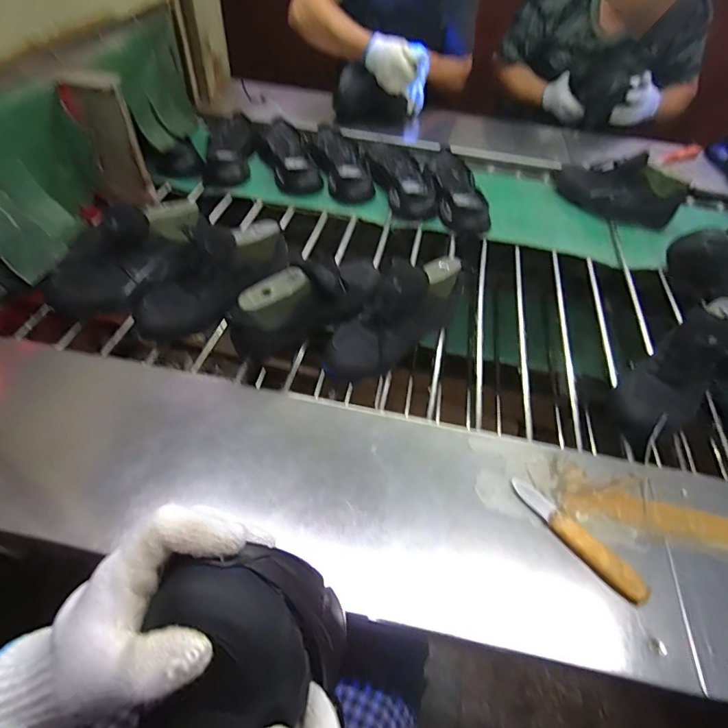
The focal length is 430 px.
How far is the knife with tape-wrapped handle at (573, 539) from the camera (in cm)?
47.4
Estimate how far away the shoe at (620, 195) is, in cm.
95.1
